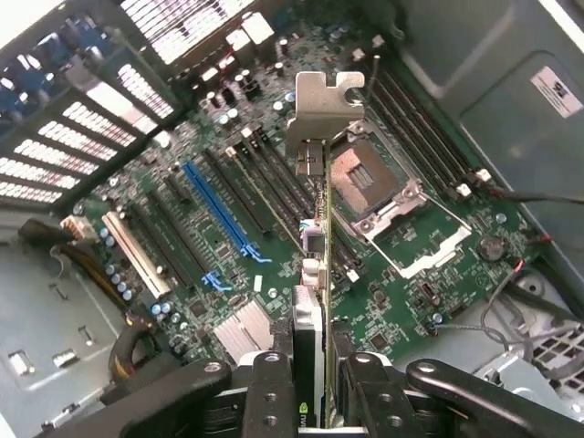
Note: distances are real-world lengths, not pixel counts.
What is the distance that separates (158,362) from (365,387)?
0.731ft

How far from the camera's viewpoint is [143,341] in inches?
10.79

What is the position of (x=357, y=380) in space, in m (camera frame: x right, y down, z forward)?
(0.017, 0.042, 0.094)

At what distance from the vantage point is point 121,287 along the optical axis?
12.21 inches

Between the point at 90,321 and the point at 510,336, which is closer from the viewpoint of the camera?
the point at 90,321

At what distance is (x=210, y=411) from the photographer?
0.094 meters

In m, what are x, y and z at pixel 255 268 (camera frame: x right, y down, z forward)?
(-0.030, 0.039, 0.313)

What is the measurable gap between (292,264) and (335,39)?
0.202 metres

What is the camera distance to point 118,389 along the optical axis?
0.214 meters

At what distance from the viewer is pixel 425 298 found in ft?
0.997

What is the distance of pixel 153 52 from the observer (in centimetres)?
26.4

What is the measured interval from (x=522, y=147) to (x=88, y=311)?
0.347 metres

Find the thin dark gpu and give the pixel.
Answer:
[314,237]

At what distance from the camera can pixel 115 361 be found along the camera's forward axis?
0.245 m

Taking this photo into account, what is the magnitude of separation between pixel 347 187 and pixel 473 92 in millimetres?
119

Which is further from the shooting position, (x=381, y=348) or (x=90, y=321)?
(x=381, y=348)

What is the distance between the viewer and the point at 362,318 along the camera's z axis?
1.004ft
